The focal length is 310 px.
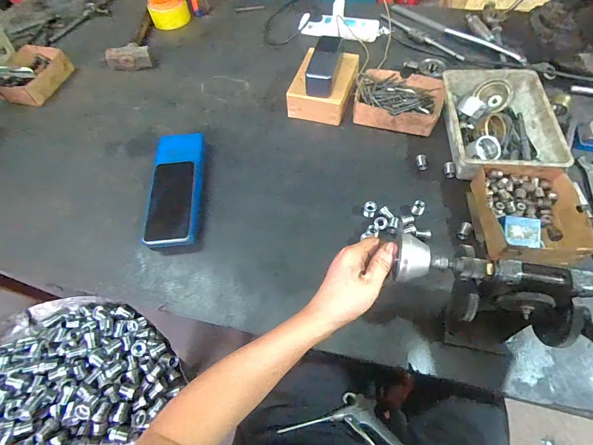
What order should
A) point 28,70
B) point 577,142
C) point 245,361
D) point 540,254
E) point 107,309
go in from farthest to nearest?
point 28,70 → point 577,142 → point 107,309 → point 540,254 → point 245,361

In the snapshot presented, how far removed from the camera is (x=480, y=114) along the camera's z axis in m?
0.612

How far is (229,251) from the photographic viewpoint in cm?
53.5

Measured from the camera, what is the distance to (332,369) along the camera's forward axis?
22.20 inches

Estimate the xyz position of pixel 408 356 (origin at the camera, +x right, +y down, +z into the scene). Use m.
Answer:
(0.156, 0.188, 0.439)

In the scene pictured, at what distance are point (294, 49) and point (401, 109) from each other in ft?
1.232

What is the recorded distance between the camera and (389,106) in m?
0.665

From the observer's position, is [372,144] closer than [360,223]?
No

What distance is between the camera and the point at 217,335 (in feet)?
3.480

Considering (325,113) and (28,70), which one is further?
(28,70)

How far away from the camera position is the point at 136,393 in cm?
43.4

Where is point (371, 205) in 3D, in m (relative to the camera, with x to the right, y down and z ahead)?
(0.131, -0.030, 0.549)

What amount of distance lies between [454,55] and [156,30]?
2.673 ft

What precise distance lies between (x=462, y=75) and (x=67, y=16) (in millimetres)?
1159

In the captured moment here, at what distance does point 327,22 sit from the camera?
84.3 cm

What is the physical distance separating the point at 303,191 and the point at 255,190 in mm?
91

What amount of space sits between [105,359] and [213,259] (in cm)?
21.3

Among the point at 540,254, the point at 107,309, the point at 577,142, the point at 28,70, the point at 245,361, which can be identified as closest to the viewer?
the point at 245,361

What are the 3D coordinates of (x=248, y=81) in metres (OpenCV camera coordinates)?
(-0.123, -0.354, 0.787)

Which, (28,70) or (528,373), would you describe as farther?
(28,70)

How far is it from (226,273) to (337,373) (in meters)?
0.270

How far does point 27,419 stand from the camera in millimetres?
401

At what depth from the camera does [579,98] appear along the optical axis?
672mm
